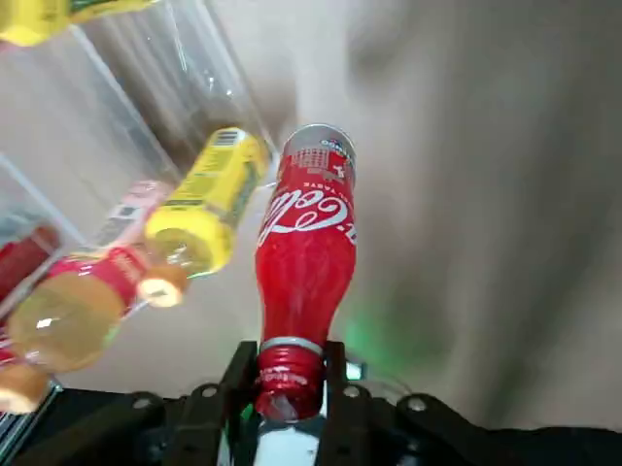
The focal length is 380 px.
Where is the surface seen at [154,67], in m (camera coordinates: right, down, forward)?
(-0.163, -0.176, 0.384)

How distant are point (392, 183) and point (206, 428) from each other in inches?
14.98

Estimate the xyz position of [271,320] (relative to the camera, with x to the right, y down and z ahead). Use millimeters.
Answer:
(-16, 33, 151)

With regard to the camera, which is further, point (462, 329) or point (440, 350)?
point (440, 350)

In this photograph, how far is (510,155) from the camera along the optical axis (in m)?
0.393

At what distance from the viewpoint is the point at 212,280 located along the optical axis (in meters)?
0.584

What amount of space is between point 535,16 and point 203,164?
315 millimetres

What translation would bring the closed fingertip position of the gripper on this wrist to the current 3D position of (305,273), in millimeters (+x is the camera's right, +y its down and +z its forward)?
(5, -36, 3)

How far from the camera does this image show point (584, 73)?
0.336 metres

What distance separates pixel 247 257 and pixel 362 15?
33.9cm

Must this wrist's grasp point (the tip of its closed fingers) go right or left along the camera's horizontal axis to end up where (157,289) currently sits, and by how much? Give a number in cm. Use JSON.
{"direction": "left", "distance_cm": 9.9}

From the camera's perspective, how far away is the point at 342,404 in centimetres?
10.2

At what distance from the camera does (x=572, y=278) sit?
0.486 metres

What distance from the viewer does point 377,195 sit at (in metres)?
0.446

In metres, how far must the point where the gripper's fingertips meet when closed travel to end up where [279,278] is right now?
0.035

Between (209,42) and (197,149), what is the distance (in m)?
0.120

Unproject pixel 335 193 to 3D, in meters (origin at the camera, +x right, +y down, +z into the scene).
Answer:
(0.012, -0.023, 0.195)

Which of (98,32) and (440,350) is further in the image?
(440,350)

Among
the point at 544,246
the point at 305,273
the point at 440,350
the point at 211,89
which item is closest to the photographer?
the point at 305,273

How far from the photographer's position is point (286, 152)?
0.245 metres

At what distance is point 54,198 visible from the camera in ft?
1.703

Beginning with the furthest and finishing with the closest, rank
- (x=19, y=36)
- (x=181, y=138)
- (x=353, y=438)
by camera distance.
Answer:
(x=181, y=138), (x=19, y=36), (x=353, y=438)

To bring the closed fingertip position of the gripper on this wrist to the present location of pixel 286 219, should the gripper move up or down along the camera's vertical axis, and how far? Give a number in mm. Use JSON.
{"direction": "up", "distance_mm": 59}

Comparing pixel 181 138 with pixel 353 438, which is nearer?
pixel 353 438

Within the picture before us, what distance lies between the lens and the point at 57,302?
0.261 m

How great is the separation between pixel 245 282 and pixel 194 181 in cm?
27.4

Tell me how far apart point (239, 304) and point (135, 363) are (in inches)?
13.46
